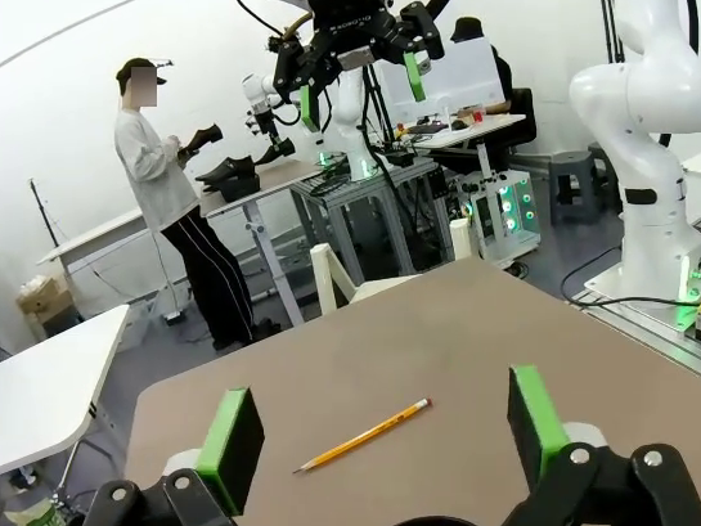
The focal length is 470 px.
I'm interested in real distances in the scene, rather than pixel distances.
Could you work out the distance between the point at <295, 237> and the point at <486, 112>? 2.07 m
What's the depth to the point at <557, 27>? 2.86 m
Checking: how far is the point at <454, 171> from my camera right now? 3.13 m
